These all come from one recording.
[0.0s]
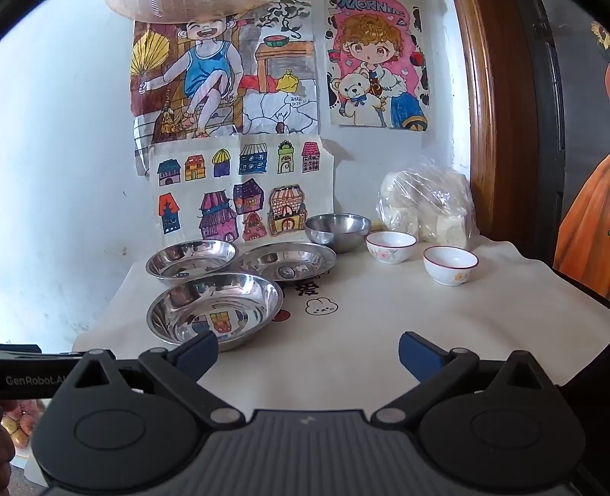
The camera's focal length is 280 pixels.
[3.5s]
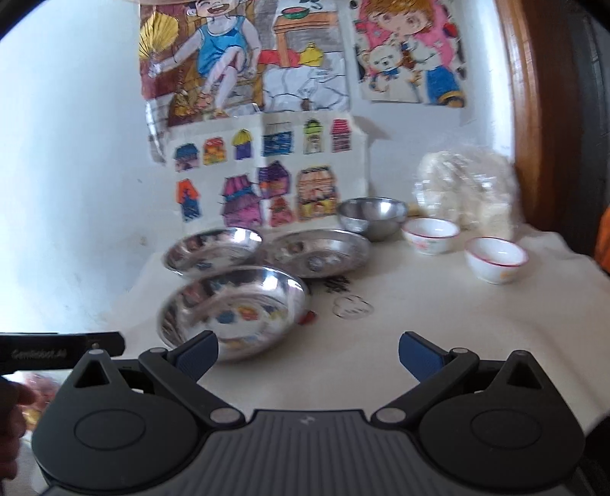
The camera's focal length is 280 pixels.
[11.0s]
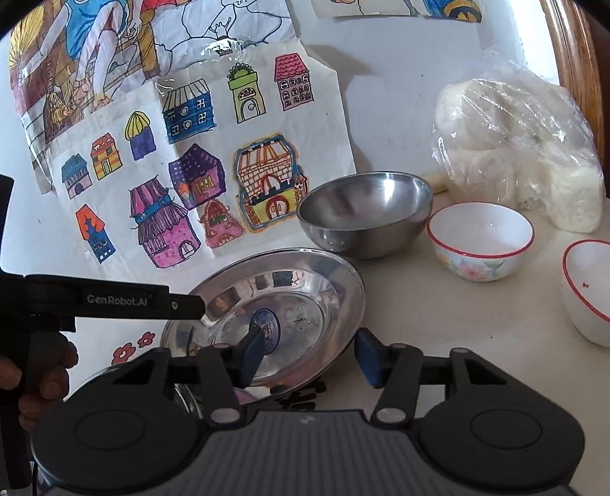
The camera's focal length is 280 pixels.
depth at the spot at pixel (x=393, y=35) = 0.24 m.
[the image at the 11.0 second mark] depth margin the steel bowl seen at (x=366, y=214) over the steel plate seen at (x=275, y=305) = 0.08 m.
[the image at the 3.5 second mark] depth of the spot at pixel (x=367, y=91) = 0.46 m.
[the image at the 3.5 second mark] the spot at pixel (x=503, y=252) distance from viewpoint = 0.34 m.
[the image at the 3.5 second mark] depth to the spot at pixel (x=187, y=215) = 0.51 m.
